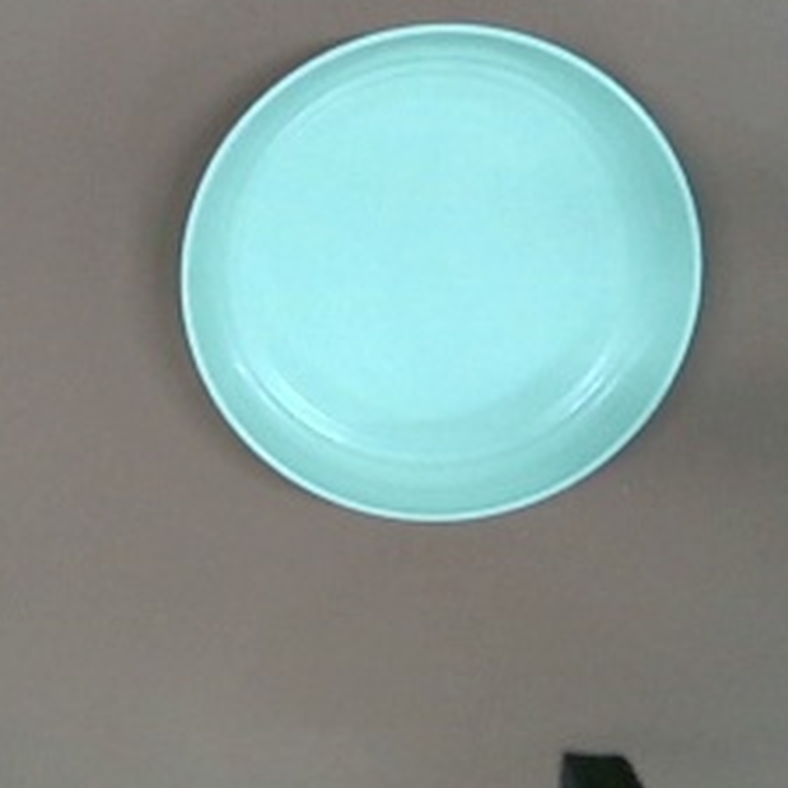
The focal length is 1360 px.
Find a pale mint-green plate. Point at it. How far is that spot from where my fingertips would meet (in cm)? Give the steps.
Where the fingertips would meet: pixel (171, 782), depth ≈ 16.4 cm
Pale mint-green plate: pixel (443, 250), depth ≈ 53.5 cm
Forward = object depth - fingertip depth = 53.5 - 16.4 = 37.1 cm
Right of the fingertips ≈ 8.2 cm
Down from the fingertips ≈ -7.5 cm
Straight-line distance = sqrt(forward^2 + right^2 + down^2) = sqrt(37.1^2 + 8.2^2 + (-7.5)^2) = 38.7 cm
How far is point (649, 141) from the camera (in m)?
0.503
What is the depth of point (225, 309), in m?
0.536
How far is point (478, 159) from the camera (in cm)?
52.3
